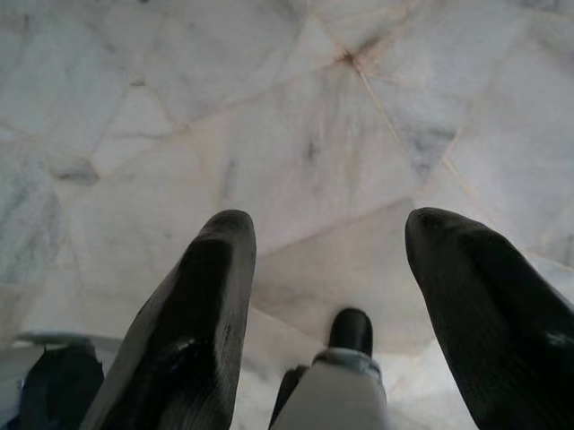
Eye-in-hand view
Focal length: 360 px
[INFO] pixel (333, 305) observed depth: 63.8 centimetres
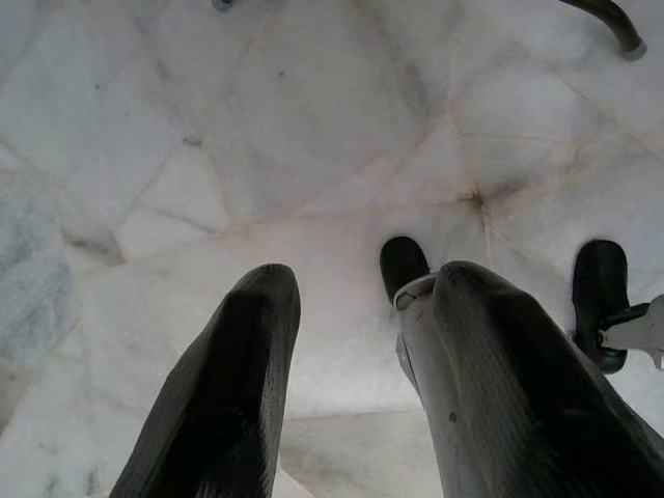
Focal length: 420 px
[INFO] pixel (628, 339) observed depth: 56.3 centimetres
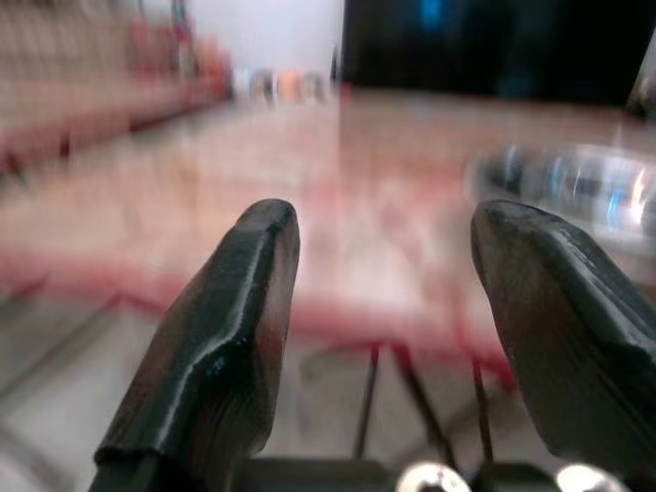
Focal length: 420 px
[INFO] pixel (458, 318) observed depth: 21.5 centimetres
